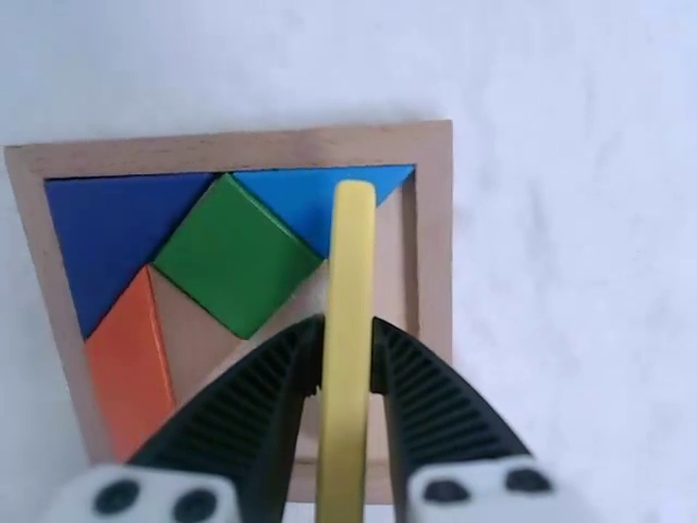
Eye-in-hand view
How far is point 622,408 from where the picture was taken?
approximately 15.3 cm

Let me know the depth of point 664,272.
approximately 13.9 cm

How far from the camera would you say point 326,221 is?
approximately 13.5 cm

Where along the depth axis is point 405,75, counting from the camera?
approximately 12.8 cm

